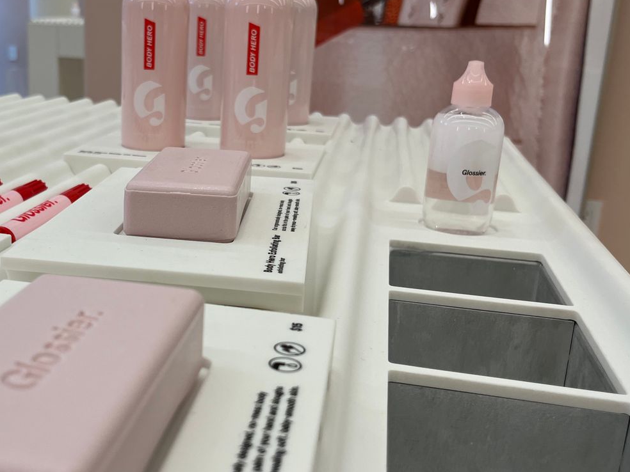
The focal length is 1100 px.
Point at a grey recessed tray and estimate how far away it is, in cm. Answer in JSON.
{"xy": [494, 345], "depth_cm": 66.7}
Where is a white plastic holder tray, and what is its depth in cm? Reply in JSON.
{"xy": [185, 261], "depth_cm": 62.6}
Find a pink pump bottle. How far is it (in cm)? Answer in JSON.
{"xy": [257, 50], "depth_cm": 88.3}
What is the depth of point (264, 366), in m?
0.534
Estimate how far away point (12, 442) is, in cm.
42.1
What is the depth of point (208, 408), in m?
0.503
